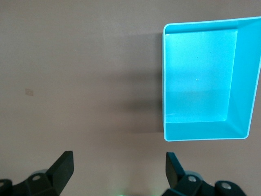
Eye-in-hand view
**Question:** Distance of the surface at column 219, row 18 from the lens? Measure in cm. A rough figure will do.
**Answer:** 45 centimeters.

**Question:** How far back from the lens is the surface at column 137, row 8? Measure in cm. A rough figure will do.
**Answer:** 46 centimeters.

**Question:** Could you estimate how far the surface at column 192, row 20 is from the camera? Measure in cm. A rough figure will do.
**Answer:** 46 centimeters.

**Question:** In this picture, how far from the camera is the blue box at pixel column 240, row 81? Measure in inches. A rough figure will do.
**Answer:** 18 inches.

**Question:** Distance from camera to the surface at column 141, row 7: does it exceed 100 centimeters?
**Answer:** No.

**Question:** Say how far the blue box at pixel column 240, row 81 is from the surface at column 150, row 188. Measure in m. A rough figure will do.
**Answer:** 0.51 meters.

